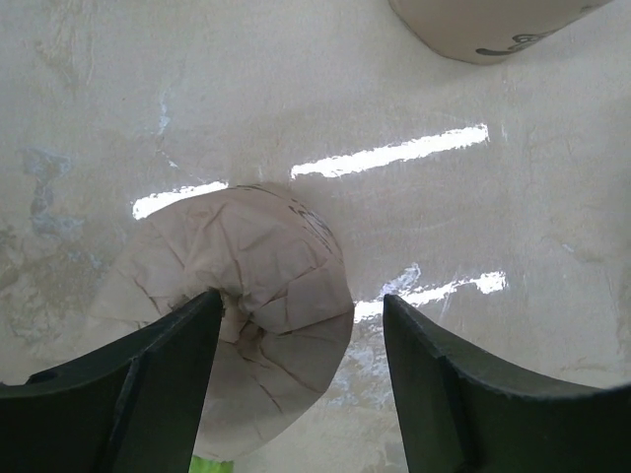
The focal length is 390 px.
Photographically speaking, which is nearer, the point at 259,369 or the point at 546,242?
the point at 259,369

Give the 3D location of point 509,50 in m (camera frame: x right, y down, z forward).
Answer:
(0.106, -0.107, 0.215)

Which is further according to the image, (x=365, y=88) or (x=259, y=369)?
(x=365, y=88)

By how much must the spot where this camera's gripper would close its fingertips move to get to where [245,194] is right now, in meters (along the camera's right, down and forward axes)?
(-0.021, -0.042, 0.001)

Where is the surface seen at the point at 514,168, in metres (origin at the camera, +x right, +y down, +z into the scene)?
(0.129, -0.048, 0.256)

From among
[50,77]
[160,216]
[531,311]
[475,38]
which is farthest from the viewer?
[531,311]

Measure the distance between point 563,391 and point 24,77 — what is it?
30.9cm

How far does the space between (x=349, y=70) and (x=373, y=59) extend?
0.054 ft

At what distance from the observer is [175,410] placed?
0.333 feet

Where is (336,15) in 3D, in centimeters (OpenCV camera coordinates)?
(0.9, -14.1, 23.9)

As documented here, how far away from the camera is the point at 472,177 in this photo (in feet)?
0.838

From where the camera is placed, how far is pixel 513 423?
0.167ft

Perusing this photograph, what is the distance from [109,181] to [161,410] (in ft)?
0.648

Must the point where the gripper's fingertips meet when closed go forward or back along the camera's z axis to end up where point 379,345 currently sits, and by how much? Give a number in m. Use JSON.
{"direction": "forward", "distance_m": 0.119}

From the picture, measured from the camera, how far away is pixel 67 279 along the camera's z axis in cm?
25.2

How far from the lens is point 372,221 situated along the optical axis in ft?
0.841

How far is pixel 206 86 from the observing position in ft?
0.790

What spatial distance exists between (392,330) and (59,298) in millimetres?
235

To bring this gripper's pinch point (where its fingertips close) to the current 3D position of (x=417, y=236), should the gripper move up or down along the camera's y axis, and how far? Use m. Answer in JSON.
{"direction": "up", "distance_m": 0.026}

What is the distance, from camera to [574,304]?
0.270 m

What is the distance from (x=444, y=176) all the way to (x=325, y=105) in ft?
0.297

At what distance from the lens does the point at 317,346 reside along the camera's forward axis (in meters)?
0.147

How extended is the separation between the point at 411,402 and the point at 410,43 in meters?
0.221

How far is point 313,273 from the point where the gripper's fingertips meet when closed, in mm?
14

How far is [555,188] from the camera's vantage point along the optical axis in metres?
0.259

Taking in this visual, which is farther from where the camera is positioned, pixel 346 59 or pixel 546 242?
pixel 546 242

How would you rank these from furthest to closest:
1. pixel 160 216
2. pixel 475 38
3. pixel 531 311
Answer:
pixel 531 311
pixel 475 38
pixel 160 216
